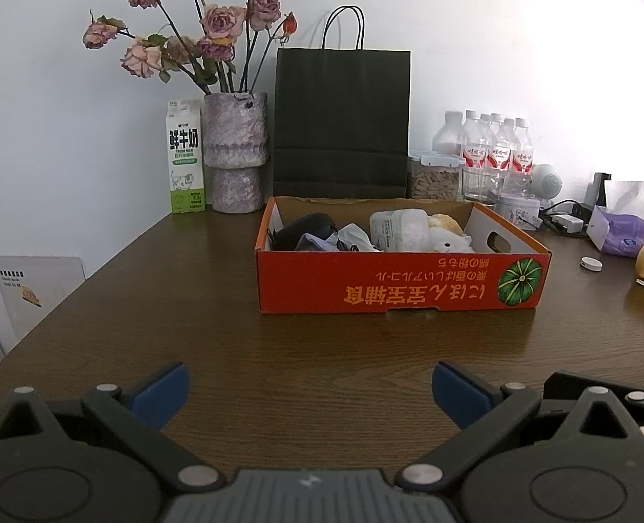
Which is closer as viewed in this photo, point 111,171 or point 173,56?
point 173,56

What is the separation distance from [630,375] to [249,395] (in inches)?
14.65

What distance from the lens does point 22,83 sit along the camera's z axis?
727 mm

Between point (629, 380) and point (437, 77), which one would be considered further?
point (437, 77)

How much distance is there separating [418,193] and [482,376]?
487 millimetres

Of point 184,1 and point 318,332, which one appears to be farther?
point 184,1

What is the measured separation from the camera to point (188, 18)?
69.1 cm

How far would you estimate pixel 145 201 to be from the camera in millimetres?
856

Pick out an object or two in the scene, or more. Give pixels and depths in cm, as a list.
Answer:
- shallow printed box (399, 280): 38.2 cm

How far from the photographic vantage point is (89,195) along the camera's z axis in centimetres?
85.3

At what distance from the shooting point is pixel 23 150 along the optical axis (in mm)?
802

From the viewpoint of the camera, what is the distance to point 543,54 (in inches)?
27.29

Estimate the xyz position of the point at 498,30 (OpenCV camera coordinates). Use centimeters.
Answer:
(40.1, -52.2, 68.3)

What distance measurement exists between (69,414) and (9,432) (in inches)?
0.72

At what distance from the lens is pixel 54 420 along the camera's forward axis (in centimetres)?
6.5

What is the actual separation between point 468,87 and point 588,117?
1.137 ft

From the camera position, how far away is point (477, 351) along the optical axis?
1.105 feet

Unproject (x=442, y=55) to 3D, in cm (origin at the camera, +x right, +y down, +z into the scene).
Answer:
(26.4, -45.0, 71.8)
